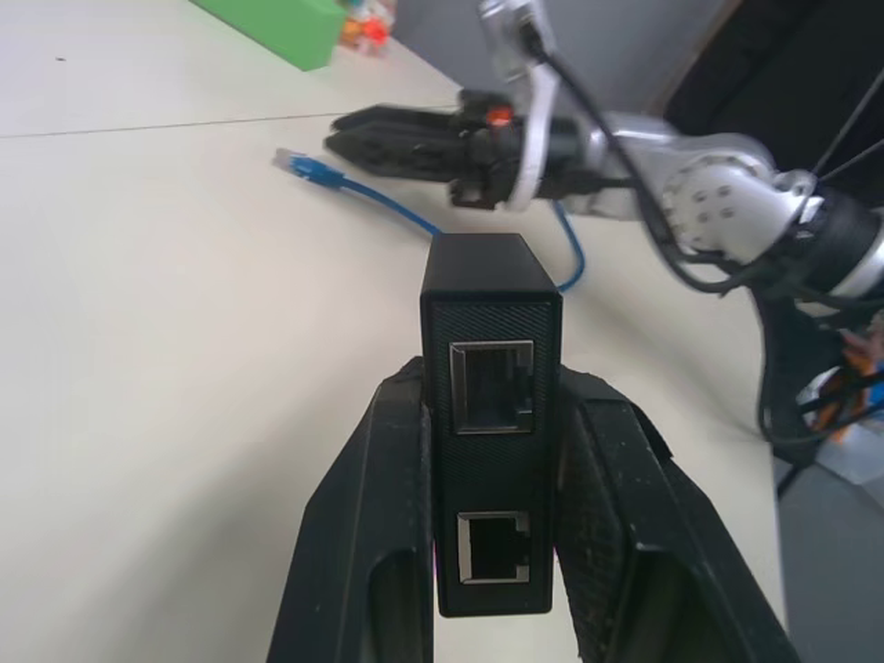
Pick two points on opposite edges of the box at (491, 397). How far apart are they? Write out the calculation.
Physical size ≈ 7.0 cm
Opposite edges: (491, 234), (491, 615)
Size in pixels = 615 − 234 = 381 px
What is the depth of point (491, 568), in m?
0.08
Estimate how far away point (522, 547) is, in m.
0.08
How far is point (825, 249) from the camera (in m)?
0.29
